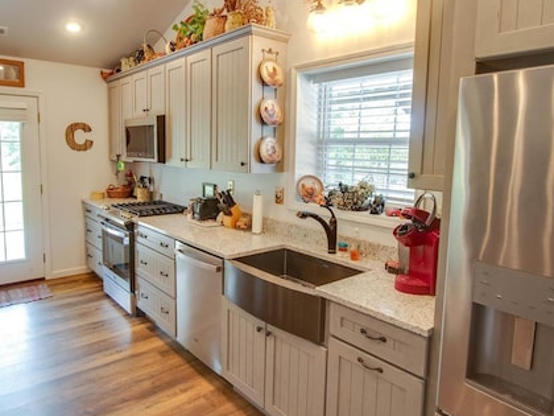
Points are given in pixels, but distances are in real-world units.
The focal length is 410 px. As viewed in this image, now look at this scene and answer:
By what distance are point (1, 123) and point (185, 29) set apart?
2.28m

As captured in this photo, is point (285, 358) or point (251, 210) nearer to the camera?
point (285, 358)

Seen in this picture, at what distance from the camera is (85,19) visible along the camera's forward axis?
370 cm

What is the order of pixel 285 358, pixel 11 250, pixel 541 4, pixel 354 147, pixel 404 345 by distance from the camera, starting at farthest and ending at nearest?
pixel 11 250
pixel 354 147
pixel 285 358
pixel 404 345
pixel 541 4

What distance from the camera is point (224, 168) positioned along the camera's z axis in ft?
9.99

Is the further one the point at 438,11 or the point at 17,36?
the point at 17,36

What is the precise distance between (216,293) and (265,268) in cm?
35

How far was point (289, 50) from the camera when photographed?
2882 mm

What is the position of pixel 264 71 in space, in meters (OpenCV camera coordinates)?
(-0.09, -0.92, 2.73)

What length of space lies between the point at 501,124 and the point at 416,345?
843 millimetres

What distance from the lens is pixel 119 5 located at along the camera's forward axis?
11.9 ft

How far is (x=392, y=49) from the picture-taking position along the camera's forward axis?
230cm

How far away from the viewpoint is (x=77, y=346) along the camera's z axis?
3076 mm

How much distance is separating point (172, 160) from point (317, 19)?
1794mm

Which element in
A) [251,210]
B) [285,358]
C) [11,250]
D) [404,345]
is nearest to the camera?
[404,345]

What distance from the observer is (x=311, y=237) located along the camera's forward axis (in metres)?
2.79

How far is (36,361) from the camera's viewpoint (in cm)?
285

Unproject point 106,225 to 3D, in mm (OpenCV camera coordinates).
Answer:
(-1734, 173, 3986)

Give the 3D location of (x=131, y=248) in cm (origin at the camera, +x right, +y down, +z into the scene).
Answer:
(-130, 36, 353)

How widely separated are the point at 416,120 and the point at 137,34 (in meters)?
3.43

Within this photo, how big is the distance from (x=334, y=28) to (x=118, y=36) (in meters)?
2.59

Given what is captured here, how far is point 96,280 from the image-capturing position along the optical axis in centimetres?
459

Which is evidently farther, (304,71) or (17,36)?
(17,36)
